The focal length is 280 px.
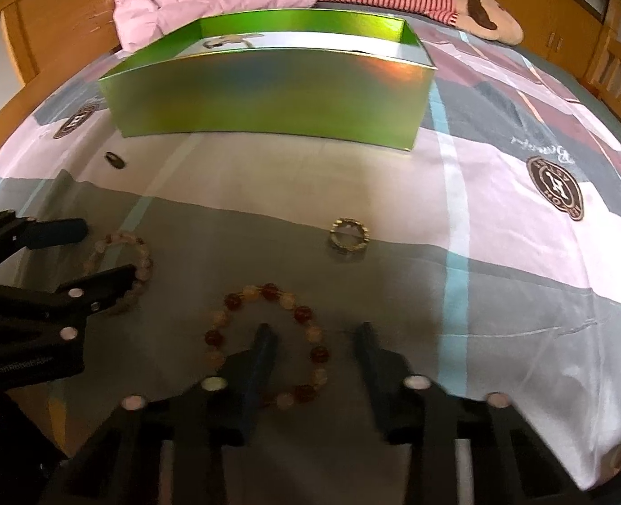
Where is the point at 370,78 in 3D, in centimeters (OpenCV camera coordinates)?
(3.7, -11.1, 14.8)

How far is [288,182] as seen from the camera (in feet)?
0.570

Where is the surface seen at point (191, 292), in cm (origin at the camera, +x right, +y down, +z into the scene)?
(-6.2, 2.1, 13.4)

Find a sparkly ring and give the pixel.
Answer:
[349,240]

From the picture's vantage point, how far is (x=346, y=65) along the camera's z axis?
144mm

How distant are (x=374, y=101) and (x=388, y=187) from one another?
0.061 m

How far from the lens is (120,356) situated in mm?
113

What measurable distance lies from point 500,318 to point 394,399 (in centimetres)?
9.9

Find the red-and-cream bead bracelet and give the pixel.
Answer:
[302, 314]

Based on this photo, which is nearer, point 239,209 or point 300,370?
point 300,370

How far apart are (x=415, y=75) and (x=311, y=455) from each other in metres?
0.212

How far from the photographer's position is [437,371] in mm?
112

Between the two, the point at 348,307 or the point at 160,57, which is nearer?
the point at 348,307

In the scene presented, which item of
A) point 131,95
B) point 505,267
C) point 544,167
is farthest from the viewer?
point 544,167

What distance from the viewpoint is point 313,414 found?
0.341 feet

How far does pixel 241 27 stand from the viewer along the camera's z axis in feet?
0.889

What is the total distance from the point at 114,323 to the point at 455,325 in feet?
0.603

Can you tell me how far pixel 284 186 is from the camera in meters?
0.172

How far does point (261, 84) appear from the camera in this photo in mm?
164
